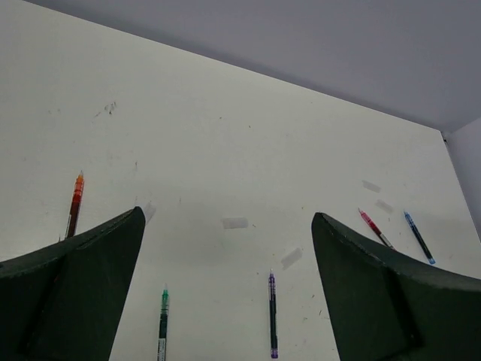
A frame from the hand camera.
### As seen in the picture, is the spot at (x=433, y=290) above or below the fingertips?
below

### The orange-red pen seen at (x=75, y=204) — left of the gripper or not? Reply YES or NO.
YES

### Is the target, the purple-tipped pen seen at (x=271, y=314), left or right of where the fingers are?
right

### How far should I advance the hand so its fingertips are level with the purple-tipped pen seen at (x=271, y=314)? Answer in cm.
4.5 cm

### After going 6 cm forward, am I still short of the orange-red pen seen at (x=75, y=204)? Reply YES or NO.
YES

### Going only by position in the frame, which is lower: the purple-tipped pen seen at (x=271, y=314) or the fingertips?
the purple-tipped pen seen at (x=271, y=314)

